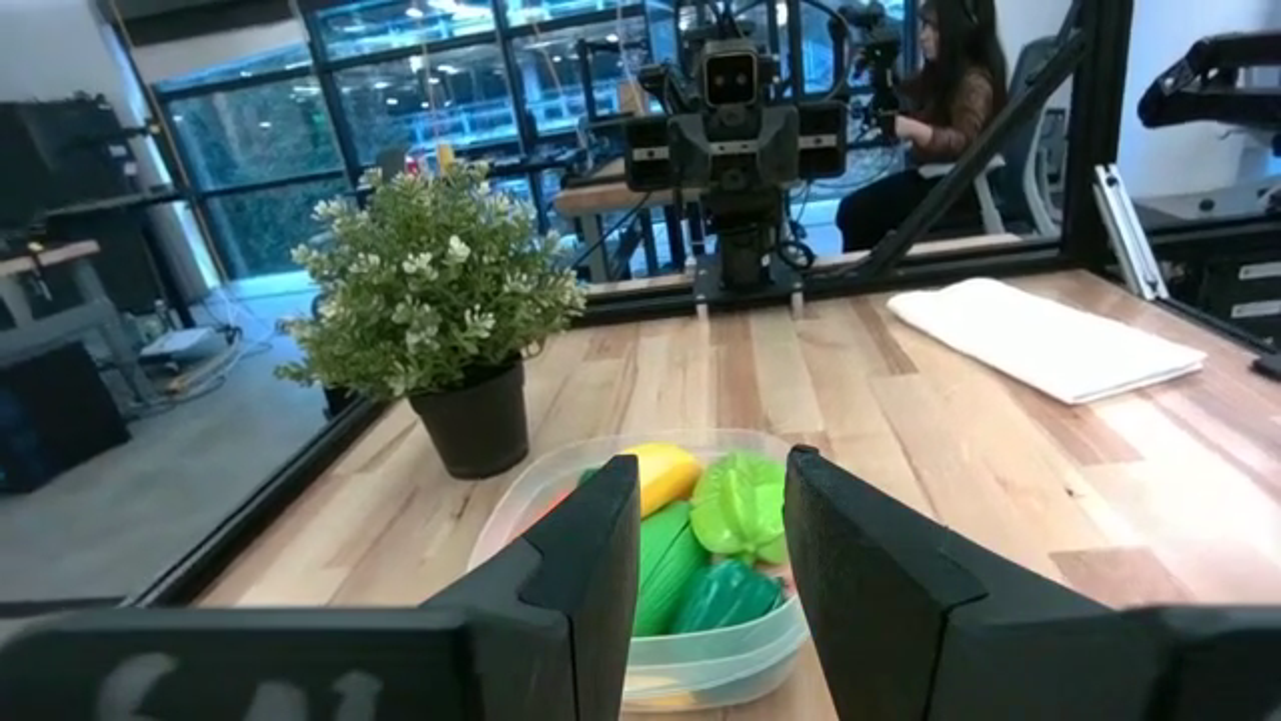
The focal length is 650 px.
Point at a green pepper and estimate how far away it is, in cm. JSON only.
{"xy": [731, 593], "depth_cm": 26.8}
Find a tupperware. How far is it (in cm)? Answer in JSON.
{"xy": [709, 669], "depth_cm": 24.2}
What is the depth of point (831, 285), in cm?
73.8
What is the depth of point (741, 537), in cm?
29.3
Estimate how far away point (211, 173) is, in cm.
399.2
